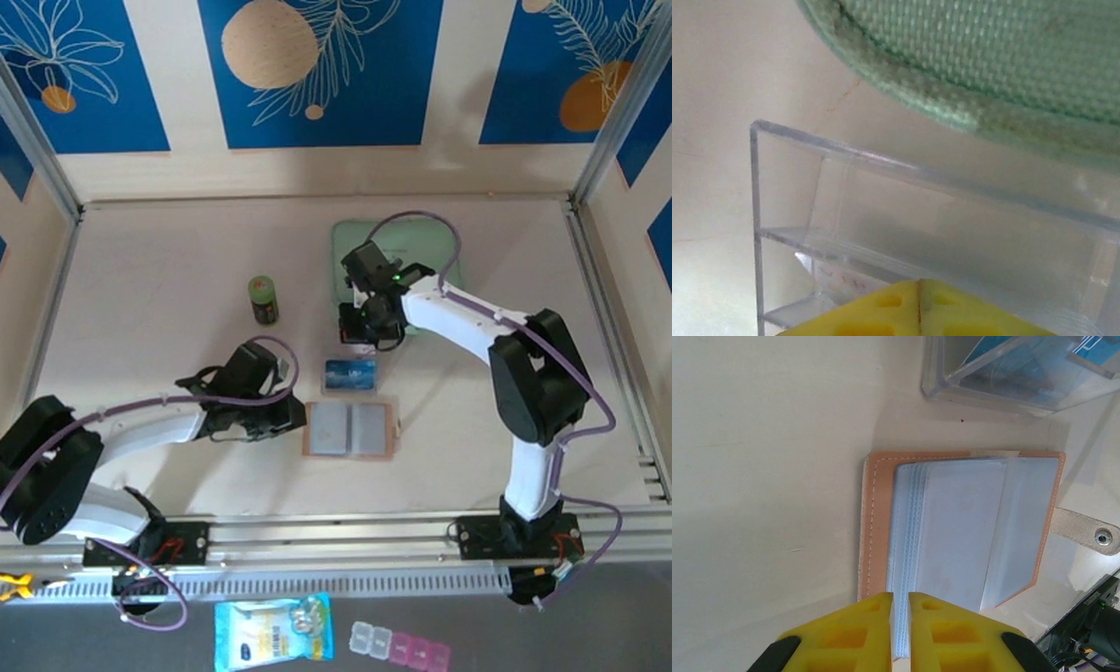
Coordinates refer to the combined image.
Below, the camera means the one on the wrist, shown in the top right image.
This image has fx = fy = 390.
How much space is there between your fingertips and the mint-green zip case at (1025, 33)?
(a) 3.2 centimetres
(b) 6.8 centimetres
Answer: b
